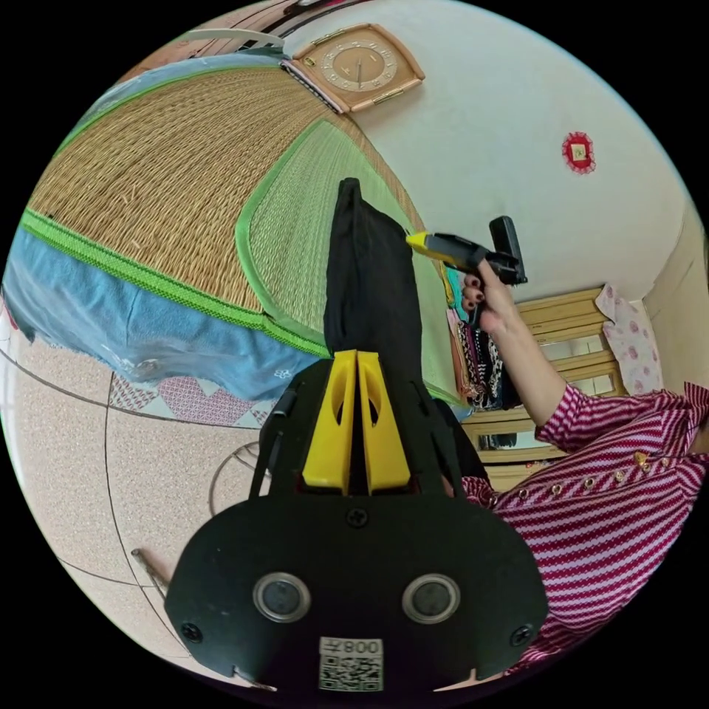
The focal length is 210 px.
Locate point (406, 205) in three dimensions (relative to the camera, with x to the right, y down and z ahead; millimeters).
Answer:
(383, -1210, 1310)

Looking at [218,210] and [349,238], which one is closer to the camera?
[218,210]

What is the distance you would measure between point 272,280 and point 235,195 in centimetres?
17.6

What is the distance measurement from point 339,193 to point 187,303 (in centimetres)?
58.0

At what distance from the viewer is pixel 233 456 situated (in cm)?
88.7

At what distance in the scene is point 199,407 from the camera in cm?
80.4

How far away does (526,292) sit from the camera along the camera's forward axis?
2210mm

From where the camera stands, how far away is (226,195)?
22.4 centimetres

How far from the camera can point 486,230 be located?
1.57 metres

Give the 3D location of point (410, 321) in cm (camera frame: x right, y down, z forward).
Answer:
(17.4, -13.1, 65.6)

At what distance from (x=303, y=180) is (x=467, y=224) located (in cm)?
190.4

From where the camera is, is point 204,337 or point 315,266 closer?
point 204,337

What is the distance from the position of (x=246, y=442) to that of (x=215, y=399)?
29.2cm

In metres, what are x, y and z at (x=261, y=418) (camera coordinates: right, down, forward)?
(-0.543, 0.322, 1.079)

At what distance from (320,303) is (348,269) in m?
0.12

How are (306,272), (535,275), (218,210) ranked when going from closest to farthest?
(218,210) → (306,272) → (535,275)

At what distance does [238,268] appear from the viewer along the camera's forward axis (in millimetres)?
241

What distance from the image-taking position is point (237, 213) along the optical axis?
243mm

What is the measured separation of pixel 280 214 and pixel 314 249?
10.4 centimetres

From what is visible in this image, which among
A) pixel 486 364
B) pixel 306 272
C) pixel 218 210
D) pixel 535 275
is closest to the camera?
pixel 218 210

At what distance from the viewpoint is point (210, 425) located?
83.9 centimetres

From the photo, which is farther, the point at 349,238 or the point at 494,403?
the point at 494,403

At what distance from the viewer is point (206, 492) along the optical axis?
28.91 inches
